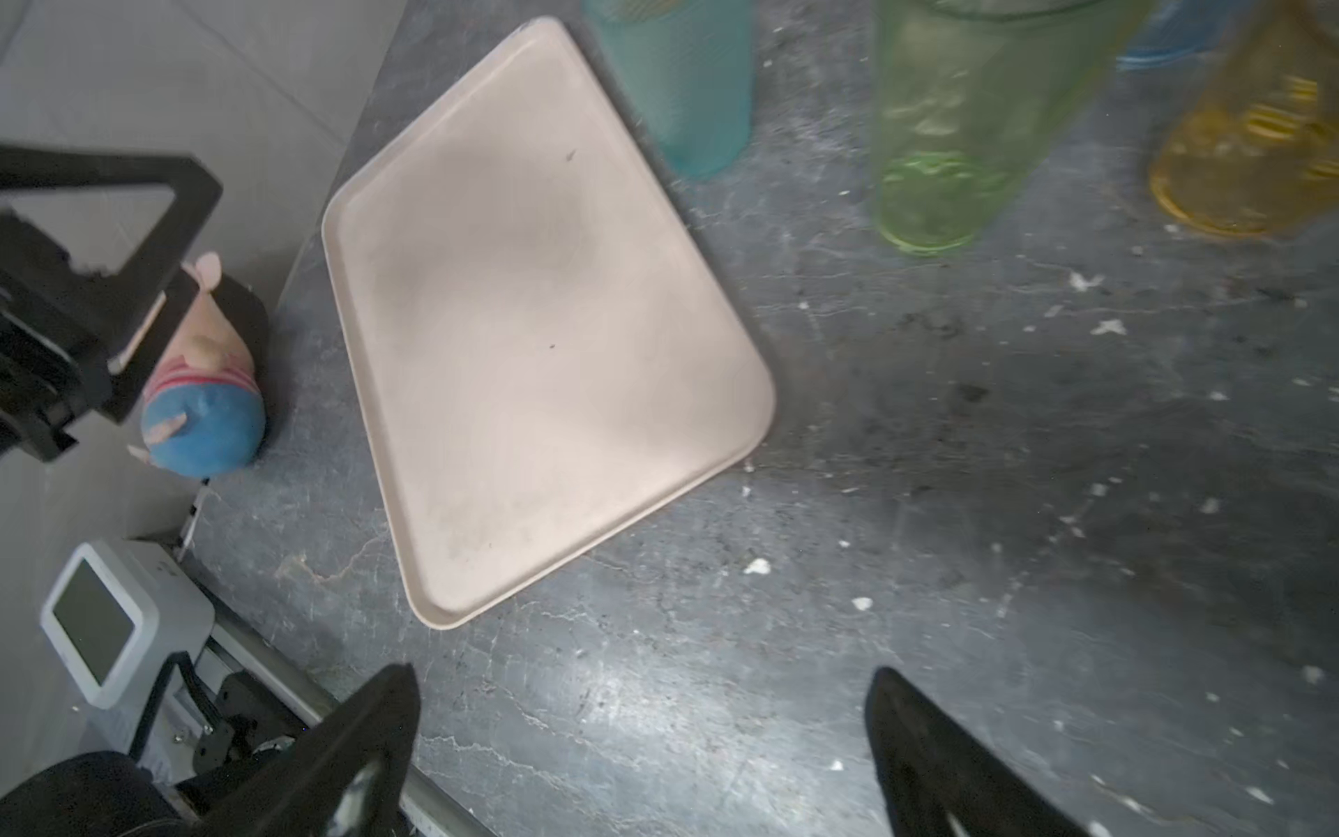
Would the beige tray at <565, 381> be narrow enough to fit between fingers spread 50 centimeters apart? Write 1 for yes and 0 for no.
1

Would getting the teal tumbler at <676, 47> to the beige tray at <565, 381> involve moving it closer to the camera or farther from the camera?
Farther.

On the screen, to get to the beige tray at <565, 381>, which vertical direction does the teal tumbler at <676, 47> need to take?
Down.

